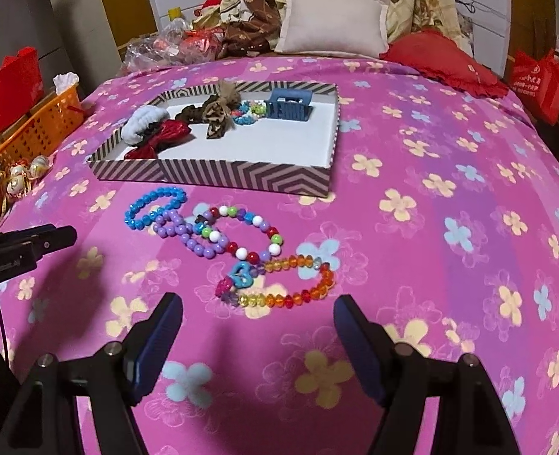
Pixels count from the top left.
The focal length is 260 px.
Input: Depth reading at the spot at [191, 102] in centimeters?
Output: 41.5
Input: Depth reading at the spot at [317, 43] in centimeters?
Output: 70.3
Input: Depth reading at the spot at [136, 88] in centimeters?
Output: 59.3
Input: Depth reading at the spot at [206, 284] in centimeters?
Output: 19.1
Input: Depth reading at the spot at [259, 248] in centimeters?
Output: 21.0
Input: Depth reading at the spot at [84, 176] in centimeters?
Output: 31.8
Input: From this vantage point, how far off is the spot at [450, 244] in centimeters?
Output: 19.6
Input: What's the as-the-crow-flies distance from the spot at [317, 43] to the spot at [450, 244] in centimeters?
Output: 82.3
